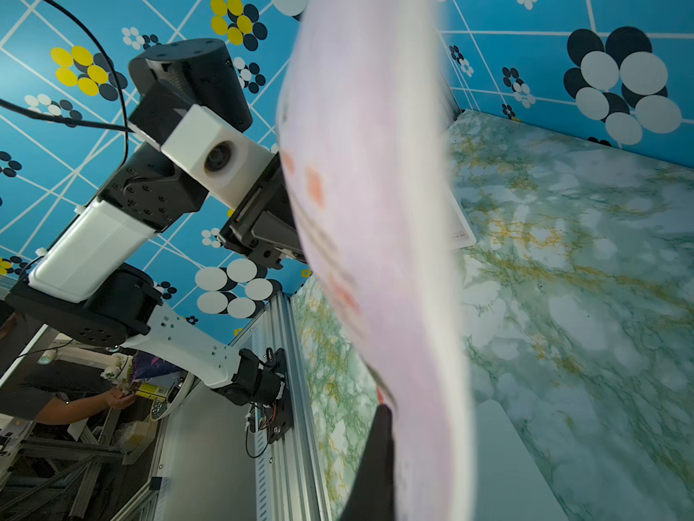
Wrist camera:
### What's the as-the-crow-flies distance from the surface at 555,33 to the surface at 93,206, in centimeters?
About 59.0 cm

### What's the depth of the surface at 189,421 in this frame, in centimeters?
About 92.0 cm

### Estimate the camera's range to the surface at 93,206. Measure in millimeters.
About 320 mm

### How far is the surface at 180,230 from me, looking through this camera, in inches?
About 30.9 in

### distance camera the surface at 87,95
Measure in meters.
About 0.616 m

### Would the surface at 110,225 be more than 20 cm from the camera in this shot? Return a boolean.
True

